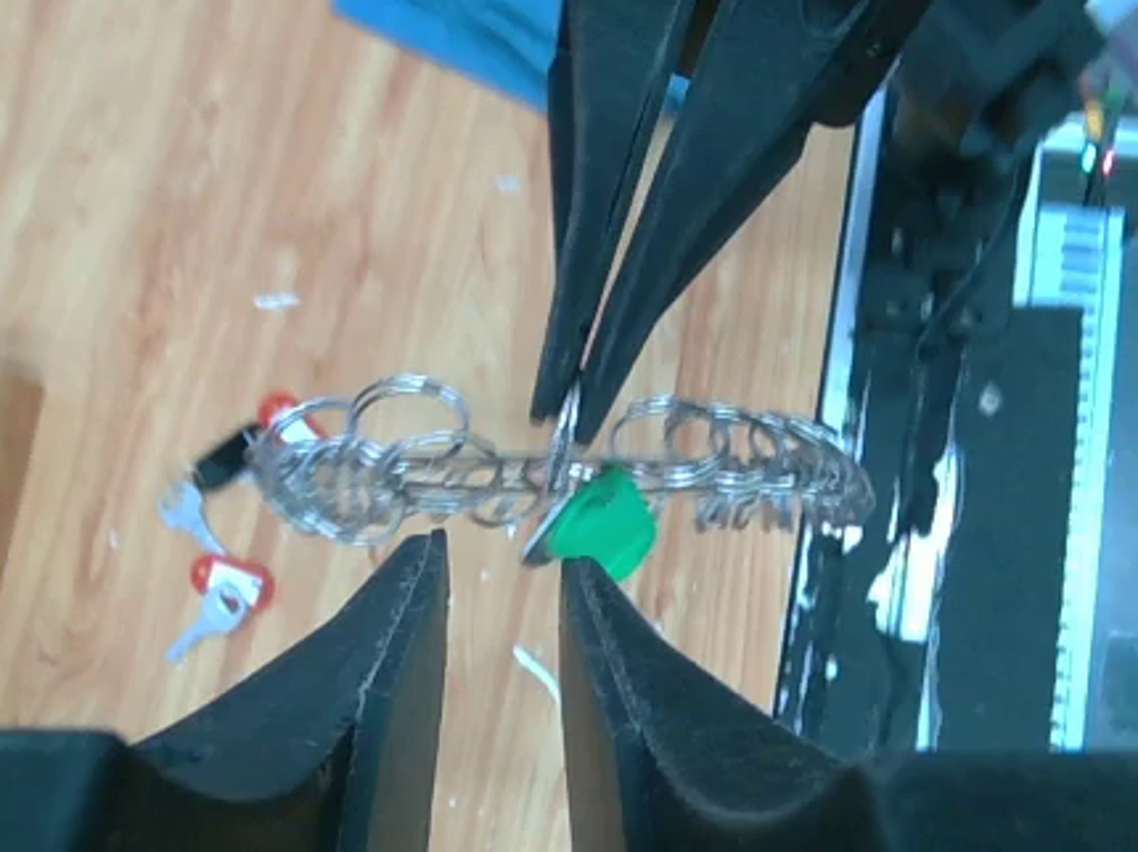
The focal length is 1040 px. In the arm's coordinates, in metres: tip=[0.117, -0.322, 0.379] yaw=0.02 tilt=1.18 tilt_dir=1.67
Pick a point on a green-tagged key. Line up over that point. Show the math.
Green-tagged key: at (604, 522)
Spot straight below the gripper: (651, 705)
Offset right in the image ≈ 0.011 m, ignoring height (the point only appears left of the landing spot because of the viewpoint)
Offset up in the image ≈ 0.017 m
Image right, in the arm's axes = (cos(yaw), sin(yaw)) = (cos(0.02), sin(0.02)) = (1.000, 0.020)
Image up, in the arm's axes = (-sin(yaw), cos(yaw)) = (-0.020, 1.000)
Move = offset right · image right + offset up · image up = 0.011 · (1.000, 0.020) + 0.017 · (-0.020, 1.000) = (0.011, 0.017) m
New position = tip + move = (0.117, -0.322) + (0.011, 0.017) = (0.128, -0.305) m
Distance to move = √(0.011² + 0.017²) = 0.02025 m
Lined up to begin with (within 0.02 m)? 0.02025 ≥ 0.02, so no
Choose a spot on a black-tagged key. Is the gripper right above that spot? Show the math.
Black-tagged key: at (223, 467)
Spot straight below the gripper: (651, 705)
Offset right in the image ≈ -0.223 m
Offset up in the image ≈ 0.119 m
Image right, in the arm's axes = (cos(yaw), sin(yaw)) = (cos(0.02), sin(0.02)) = (1.000, 0.020)
Image up, in the arm's axes = (-sin(yaw), cos(yaw)) = (-0.020, 1.000)
Move = offset right · image right + offset up · image up = -0.223 · (1.000, 0.020) + 0.119 · (-0.020, 1.000) = (-0.225, 0.115) m
New position = tip + move = (0.117, -0.322) + (-0.225, 0.115) = (-0.108, -0.207) m
Distance to move = √((-0.225)² + 0.115²) = 0.253 m
Lined up (within 0.02 m)? 0.253 ≥ 0.02, so no
